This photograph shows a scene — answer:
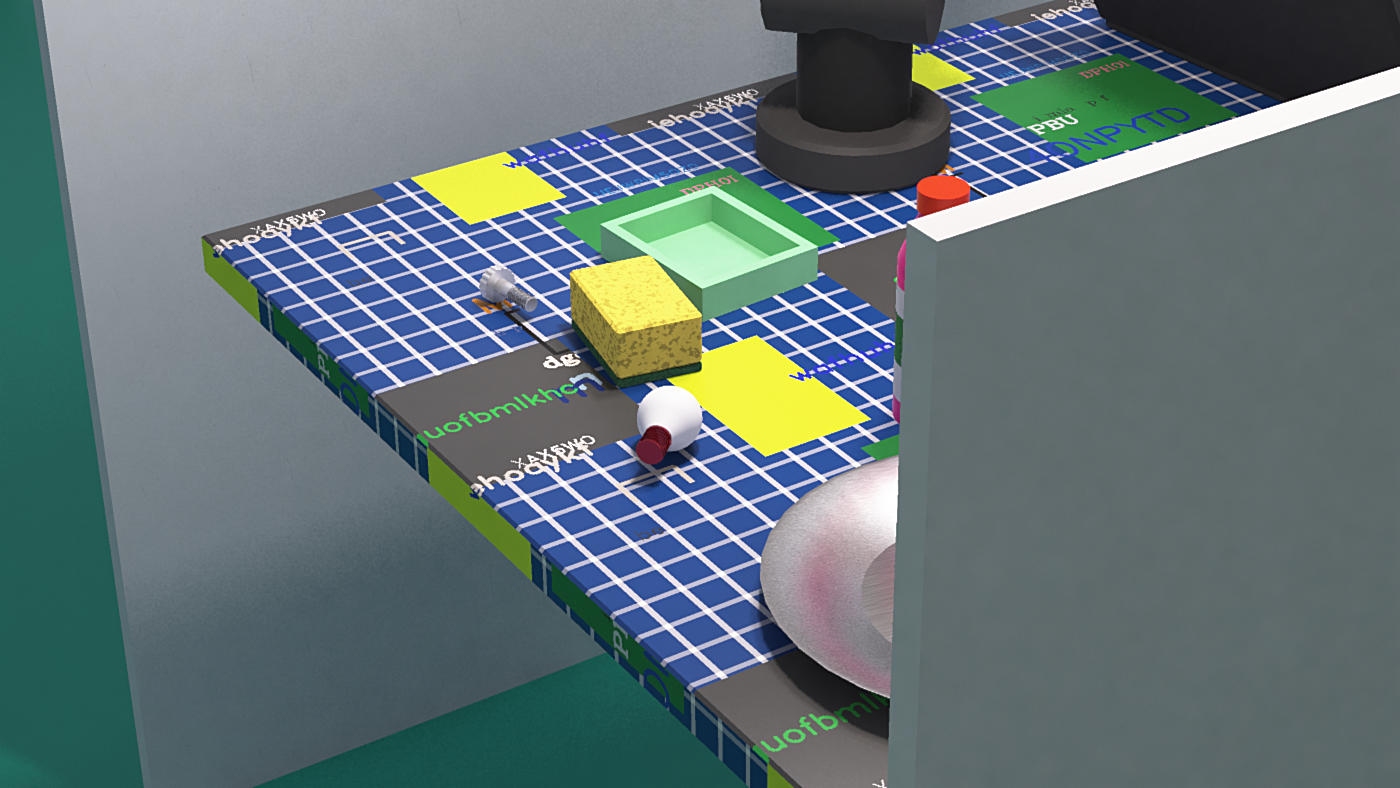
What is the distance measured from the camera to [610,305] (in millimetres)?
1663

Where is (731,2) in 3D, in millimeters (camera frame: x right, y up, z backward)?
(27, 330, -2299)

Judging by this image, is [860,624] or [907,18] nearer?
[860,624]

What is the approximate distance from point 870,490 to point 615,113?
82.2 cm

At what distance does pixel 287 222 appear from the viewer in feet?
6.075

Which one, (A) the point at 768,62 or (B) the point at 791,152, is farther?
(A) the point at 768,62

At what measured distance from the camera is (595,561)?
1497 mm

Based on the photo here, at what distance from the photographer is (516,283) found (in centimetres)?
177.4

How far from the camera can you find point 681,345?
165.8cm

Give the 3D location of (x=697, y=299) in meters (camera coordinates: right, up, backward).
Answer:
(-0.002, 0.060, -1.724)

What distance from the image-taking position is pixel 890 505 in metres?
1.523

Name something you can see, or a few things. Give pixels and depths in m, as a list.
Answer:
- bulb (667, 422): 1.568 m
- tray (714, 250): 1.805 m

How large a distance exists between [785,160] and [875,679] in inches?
23.53

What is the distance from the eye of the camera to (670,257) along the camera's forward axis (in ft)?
5.896

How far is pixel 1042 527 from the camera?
1181 millimetres

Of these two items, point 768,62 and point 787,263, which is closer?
point 787,263

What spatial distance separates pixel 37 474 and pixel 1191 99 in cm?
135.8

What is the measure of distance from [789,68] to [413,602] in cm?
57.0
